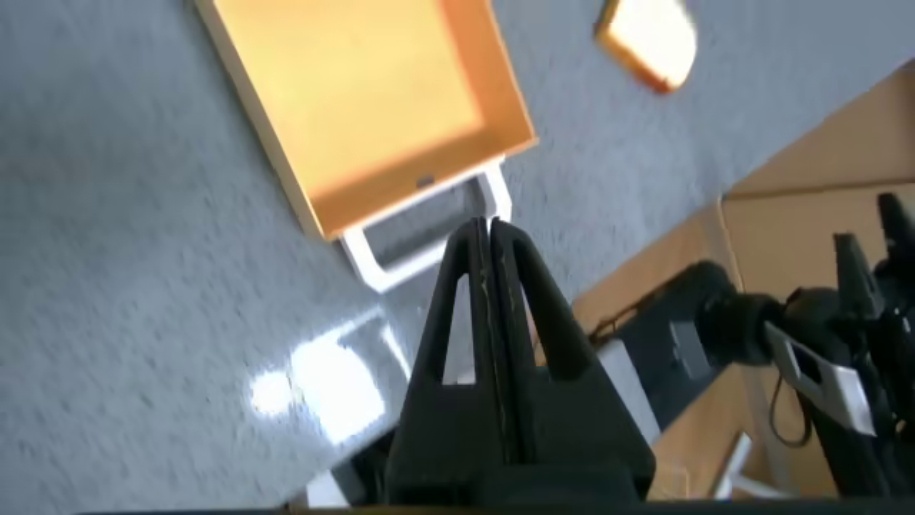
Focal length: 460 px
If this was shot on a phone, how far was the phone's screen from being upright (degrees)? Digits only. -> 61
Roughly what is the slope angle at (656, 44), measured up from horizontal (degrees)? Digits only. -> 0
